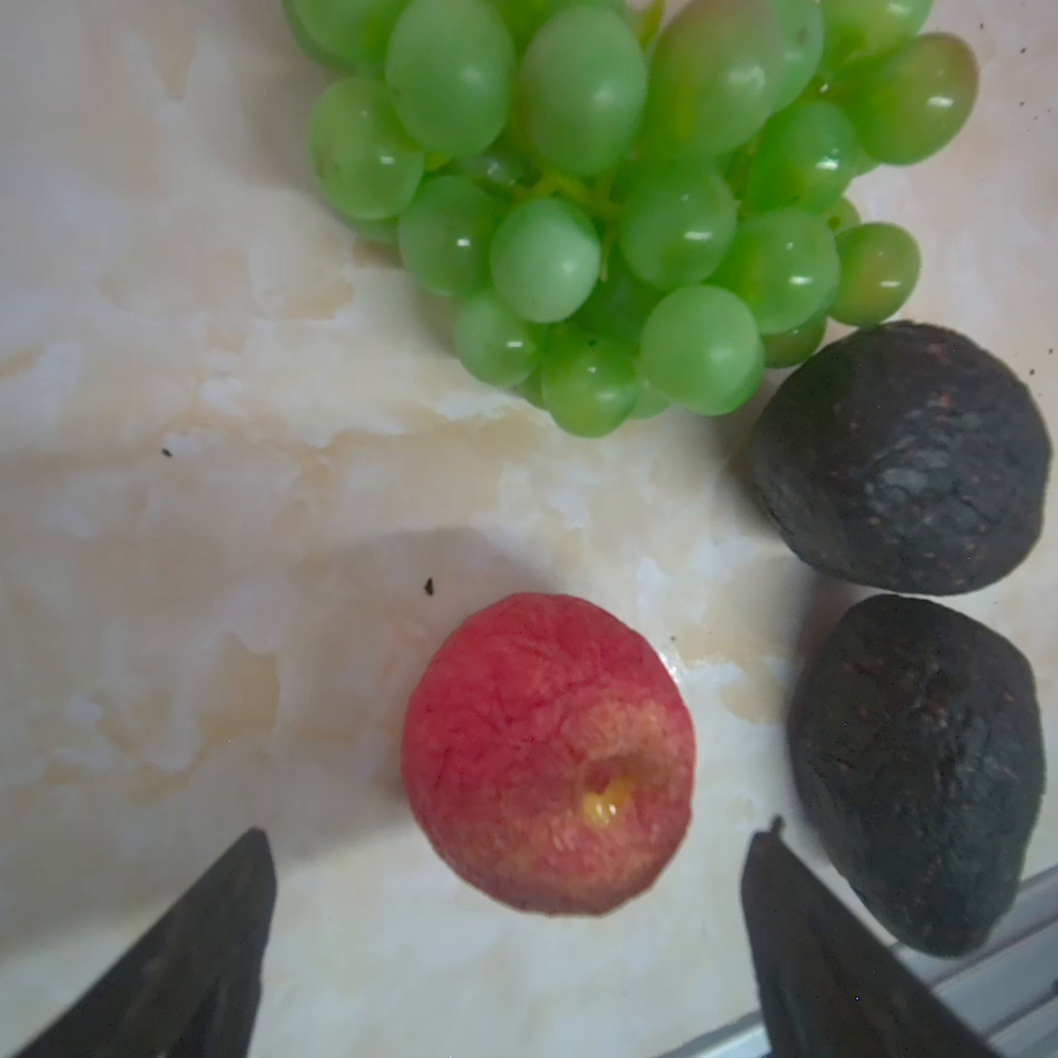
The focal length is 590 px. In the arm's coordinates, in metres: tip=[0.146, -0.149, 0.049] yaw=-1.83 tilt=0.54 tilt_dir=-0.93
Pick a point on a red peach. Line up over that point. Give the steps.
Red peach: at (551, 736)
Where the gripper would land: (501, 869)
Gap right in the picture ≈ 0.007 m
Gap up in the picture ≈ 0.020 m
Picture right, in the arm's axes = (cos(yaw), sin(yaw)) = (cos(-1.83), sin(-1.83)) = (-0.256, -0.967)
Picture up, in the arm's axes = (-sin(yaw), cos(yaw)) = (0.967, -0.256)
Move = gap right × picture right + gap up × picture up = 0.007 × (-0.256, -0.967) + 0.020 × (0.967, -0.256) = (0.018, -0.012) m
New position = tip + move = (0.146, -0.149) + (0.018, -0.012) = (0.164, -0.161) m
Length of the move = √(0.018² + (-0.012)²) = 0.022 m
Already lined up (within 0.02 m)? 0.022 ≥ 0.02, so no
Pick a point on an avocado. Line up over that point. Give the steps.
Avocado: at (915, 721)
Where the gripper would land: (501, 869)
Gap right in the picture ≈ 0.104 m
Gap up in the picture ≈ 0.007 m
Picture right, in the arm's axes = (cos(yaw), sin(yaw)) = (cos(-1.83), sin(-1.83)) = (-0.256, -0.967)
Picture up, in the arm's axes = (-sin(yaw), cos(yaw)) = (0.967, -0.256)
Move = gap right × picture right + gap up × picture up = 0.104 × (-0.256, -0.967) + 0.007 × (0.967, -0.256) = (-0.020, -0.102) m
New position = tip + move = (0.146, -0.149) + (-0.020, -0.102) = (0.126, -0.251) m
Length of the move = √((-0.020)² + (-0.102)²) = 0.104 m
Already lined up (within 0.02 m)? 0.104 ≥ 0.02, so no
